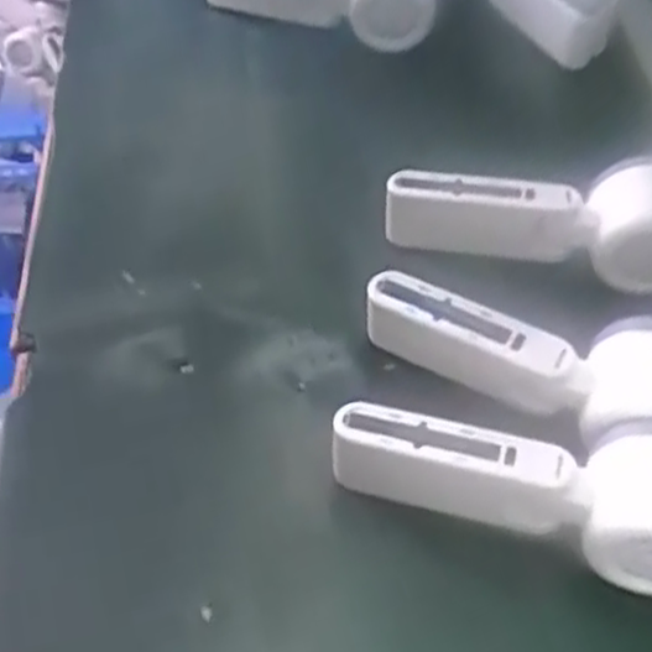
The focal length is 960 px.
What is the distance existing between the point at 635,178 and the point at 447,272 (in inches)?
4.40

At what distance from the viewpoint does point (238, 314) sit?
19.61 inches

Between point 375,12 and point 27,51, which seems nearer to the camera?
point 375,12

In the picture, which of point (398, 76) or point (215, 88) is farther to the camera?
point (398, 76)

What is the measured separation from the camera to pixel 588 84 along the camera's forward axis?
75.0 centimetres

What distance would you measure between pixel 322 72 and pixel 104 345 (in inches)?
10.83

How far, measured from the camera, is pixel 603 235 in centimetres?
49.6

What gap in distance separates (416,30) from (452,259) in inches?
8.69

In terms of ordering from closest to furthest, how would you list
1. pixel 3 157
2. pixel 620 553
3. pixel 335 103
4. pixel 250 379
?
pixel 620 553, pixel 250 379, pixel 335 103, pixel 3 157

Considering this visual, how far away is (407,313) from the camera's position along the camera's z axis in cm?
44.7

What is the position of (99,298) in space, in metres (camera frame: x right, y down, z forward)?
(-0.119, -0.014, 0.502)

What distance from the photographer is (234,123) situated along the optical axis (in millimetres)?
635

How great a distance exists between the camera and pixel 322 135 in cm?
67.2

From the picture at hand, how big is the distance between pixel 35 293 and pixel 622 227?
305mm

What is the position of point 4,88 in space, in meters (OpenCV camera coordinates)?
(-0.337, -0.249, 1.006)

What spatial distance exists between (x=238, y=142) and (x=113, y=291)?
0.592ft

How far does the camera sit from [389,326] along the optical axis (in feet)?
1.517

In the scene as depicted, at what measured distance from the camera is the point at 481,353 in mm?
441

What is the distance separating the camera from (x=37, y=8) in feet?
3.481

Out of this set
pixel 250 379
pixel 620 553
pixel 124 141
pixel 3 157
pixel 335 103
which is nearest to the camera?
pixel 620 553

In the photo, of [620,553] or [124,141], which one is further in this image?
[124,141]

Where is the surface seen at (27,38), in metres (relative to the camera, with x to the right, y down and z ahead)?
(-0.322, -0.310, 1.036)

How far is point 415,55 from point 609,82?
17.1 cm
